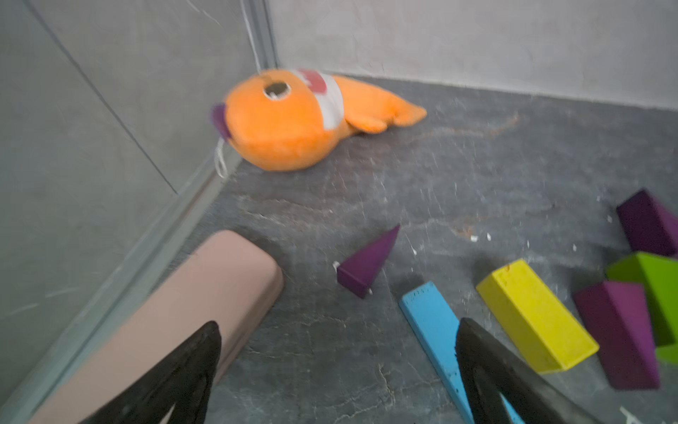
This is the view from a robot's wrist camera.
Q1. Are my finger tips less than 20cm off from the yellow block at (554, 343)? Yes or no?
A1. yes

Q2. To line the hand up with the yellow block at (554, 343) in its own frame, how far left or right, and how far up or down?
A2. right by 13.2cm, then down by 4.9cm

